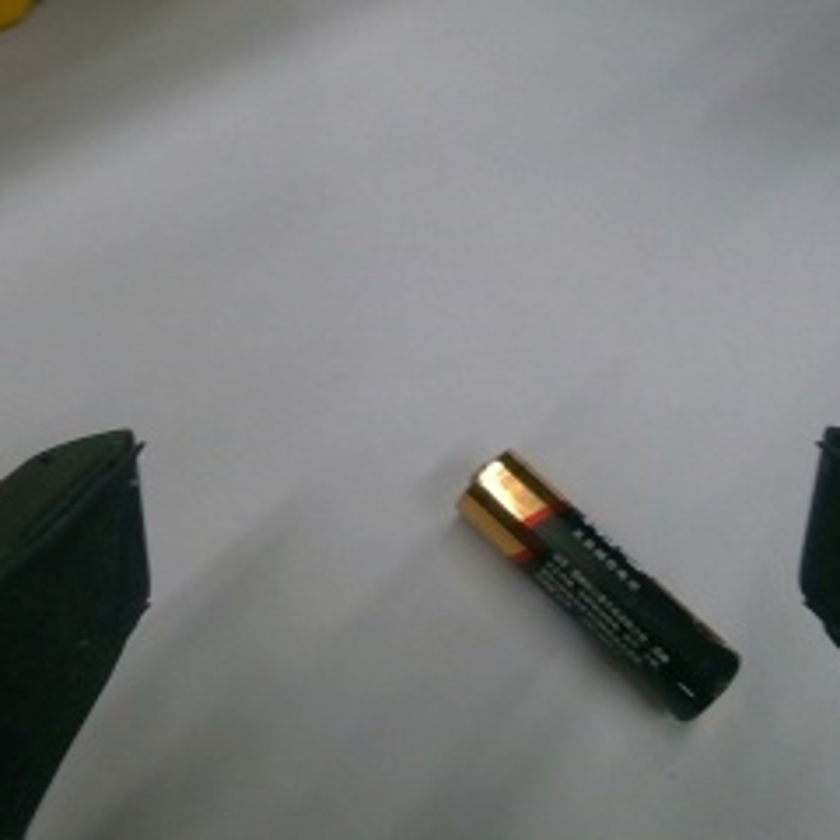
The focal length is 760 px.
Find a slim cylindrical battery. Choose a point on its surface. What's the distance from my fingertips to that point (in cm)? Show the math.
Where the fingertips would meet: pixel (460, 470), depth: about 11.4 cm
Slim cylindrical battery: pixel (600, 586), depth: about 12.1 cm
Forward = object depth - fingertip depth = 12.1 - 11.4 = 0.7 cm
Right of the fingertips: about 2.3 cm
Down from the fingertips: about 1.9 cm
Total distance = sqrt(forward^2 + right^2 + down^2) = sqrt(0.7^2 + 2.3^2 + 1.9^2) = 3.1 cm
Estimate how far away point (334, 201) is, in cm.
16.8
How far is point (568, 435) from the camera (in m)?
0.146
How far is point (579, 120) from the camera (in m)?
0.193
